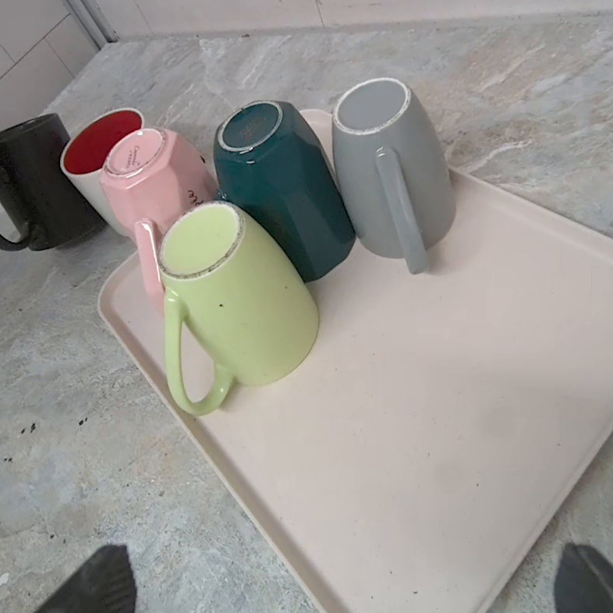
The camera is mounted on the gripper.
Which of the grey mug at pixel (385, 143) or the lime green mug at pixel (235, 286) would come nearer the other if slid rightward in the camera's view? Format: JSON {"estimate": "the lime green mug"}
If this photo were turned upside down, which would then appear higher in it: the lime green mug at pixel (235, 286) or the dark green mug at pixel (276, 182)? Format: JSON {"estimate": "the lime green mug"}
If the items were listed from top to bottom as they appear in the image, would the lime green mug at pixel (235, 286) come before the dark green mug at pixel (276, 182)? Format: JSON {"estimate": "no"}
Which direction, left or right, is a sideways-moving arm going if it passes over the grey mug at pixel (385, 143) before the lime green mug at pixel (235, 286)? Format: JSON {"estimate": "left"}
